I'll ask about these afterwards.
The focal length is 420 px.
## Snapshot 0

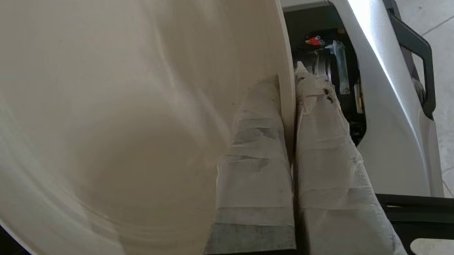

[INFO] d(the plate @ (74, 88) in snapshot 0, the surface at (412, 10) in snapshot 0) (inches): 36.6
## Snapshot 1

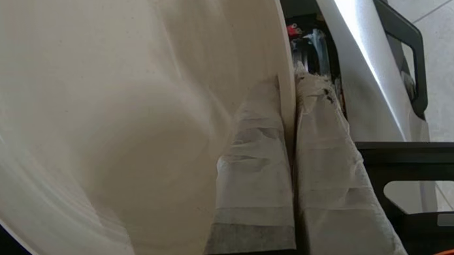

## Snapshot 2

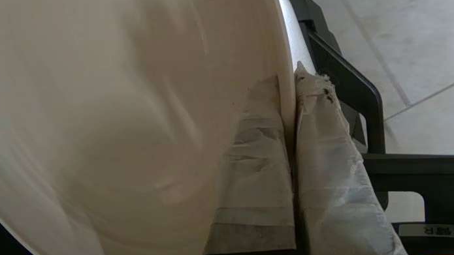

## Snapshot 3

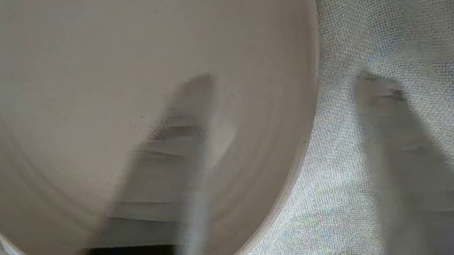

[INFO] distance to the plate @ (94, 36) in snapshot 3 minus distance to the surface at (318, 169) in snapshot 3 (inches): 1.4
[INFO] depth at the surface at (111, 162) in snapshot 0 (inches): 8.3
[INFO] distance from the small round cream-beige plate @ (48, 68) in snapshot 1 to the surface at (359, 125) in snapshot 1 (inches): 23.7
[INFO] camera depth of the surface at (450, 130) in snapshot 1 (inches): 35.4
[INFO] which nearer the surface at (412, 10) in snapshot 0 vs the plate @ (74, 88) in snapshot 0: plate @ (74, 88) in snapshot 0
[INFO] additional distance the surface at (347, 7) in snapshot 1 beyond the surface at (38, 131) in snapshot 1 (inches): 17.9
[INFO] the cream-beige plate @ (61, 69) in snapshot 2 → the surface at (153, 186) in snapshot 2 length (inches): 2.7
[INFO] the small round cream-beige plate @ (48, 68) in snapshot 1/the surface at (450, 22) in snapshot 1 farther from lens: surface at (450, 22) in snapshot 1
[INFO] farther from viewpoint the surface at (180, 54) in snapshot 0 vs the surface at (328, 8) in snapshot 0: surface at (328, 8) in snapshot 0
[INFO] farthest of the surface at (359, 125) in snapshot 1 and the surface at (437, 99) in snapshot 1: surface at (437, 99) in snapshot 1
